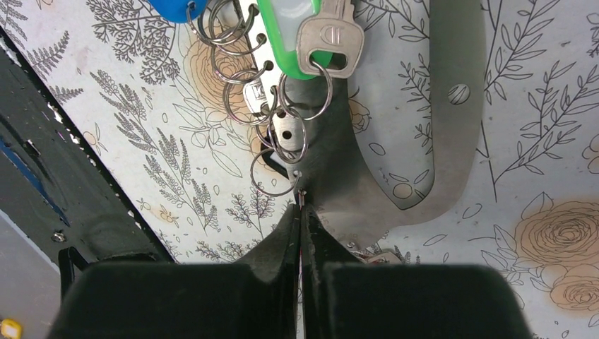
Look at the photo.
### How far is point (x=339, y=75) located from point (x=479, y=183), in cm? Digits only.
8.1

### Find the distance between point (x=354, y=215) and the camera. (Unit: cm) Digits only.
15.8

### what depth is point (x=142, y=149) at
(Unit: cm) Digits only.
17.3

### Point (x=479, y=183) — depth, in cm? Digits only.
13.7

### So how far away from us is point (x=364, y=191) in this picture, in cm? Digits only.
14.9

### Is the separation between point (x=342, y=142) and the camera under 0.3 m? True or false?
True

